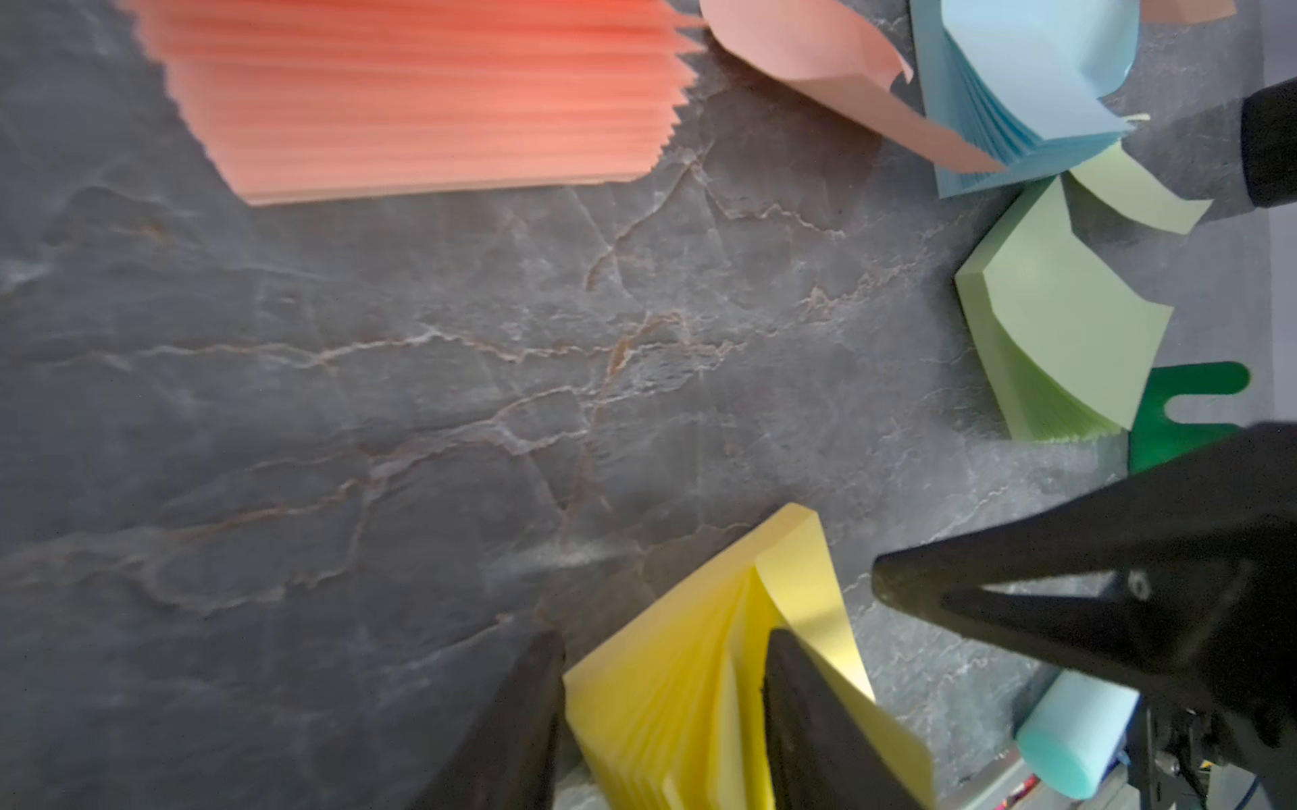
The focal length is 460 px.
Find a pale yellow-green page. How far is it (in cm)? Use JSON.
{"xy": [1078, 322], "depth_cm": 18.0}
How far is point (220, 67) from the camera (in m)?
0.075
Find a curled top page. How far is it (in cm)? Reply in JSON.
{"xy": [808, 43], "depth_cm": 13.0}
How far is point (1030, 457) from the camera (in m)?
0.199
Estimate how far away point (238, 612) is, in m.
0.077
